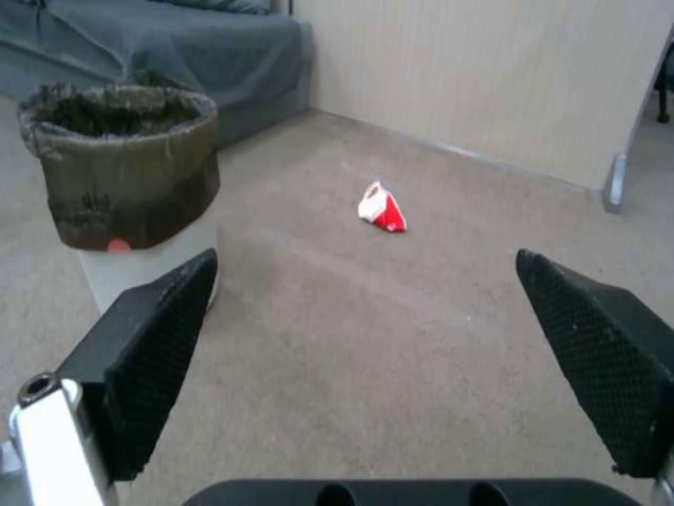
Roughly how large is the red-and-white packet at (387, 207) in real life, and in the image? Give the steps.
True size ≈ 11.8 cm
Edges: (363, 196), (402, 215)
Size in the image = sqrt((402 - 363)^2 + (215 - 196)^2) = 43 px
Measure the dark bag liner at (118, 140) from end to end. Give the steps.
True size ≈ 25.0 cm
Edges: (116, 86), (122, 240)
Size in the image = sqrt((122 - 116)^2 + (240 - 86)^2) = 154 px
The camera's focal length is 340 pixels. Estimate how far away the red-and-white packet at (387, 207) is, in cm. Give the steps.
Distance = focal length * true size / size in the image = 340 * 11.8 / 43 = 93.3 cm
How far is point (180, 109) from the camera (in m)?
0.612
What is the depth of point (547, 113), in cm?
123.5
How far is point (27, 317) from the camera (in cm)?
55.9
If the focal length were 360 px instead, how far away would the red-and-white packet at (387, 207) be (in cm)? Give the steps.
Distance = focal length * true size / size in the image = 360 * 11.8 / 43 = 98.8 cm
